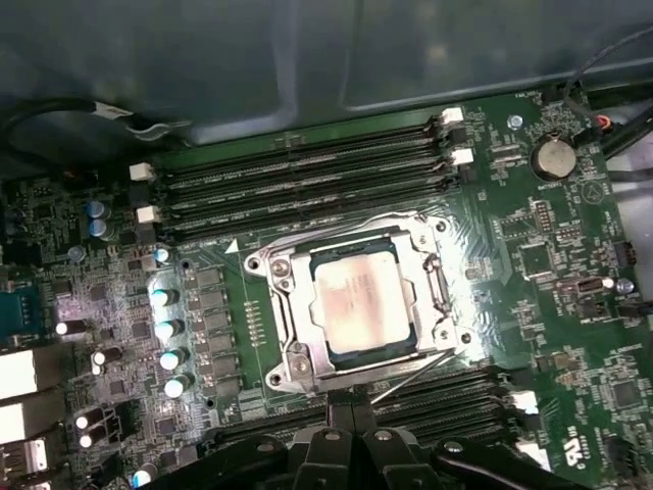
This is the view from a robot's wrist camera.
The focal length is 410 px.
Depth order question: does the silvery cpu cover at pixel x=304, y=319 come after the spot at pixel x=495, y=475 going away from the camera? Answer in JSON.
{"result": true}

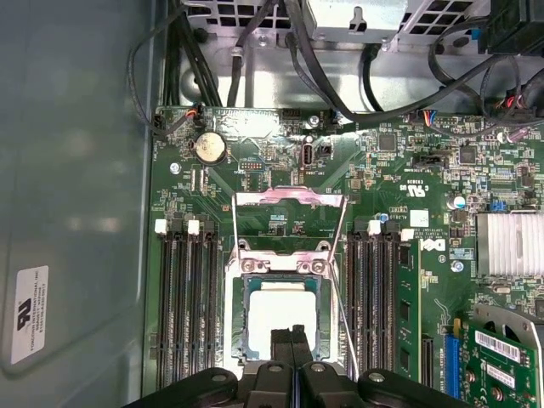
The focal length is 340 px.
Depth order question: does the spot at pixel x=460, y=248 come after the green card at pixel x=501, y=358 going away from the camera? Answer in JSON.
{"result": true}

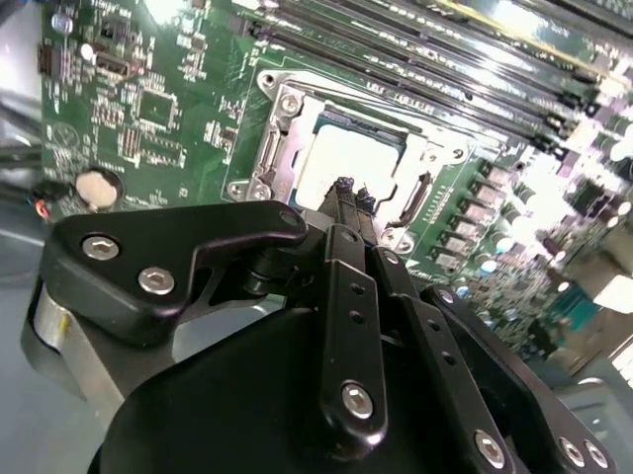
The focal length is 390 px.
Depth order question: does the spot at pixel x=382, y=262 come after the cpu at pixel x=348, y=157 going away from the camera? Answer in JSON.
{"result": false}

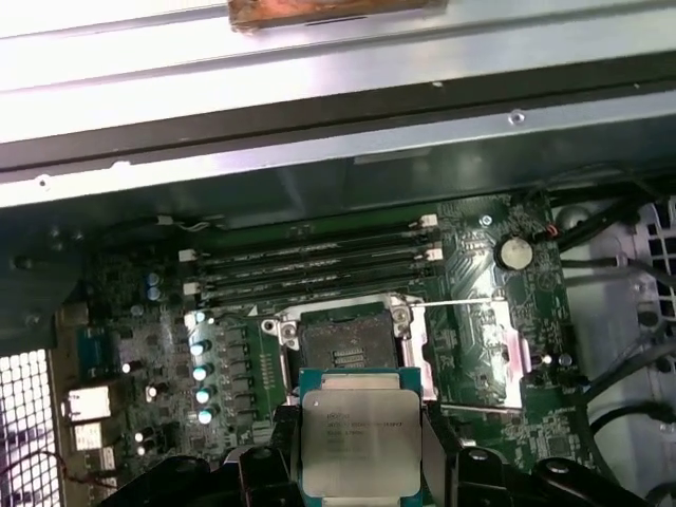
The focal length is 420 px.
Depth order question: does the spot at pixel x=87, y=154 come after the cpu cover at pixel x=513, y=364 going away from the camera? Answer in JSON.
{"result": false}

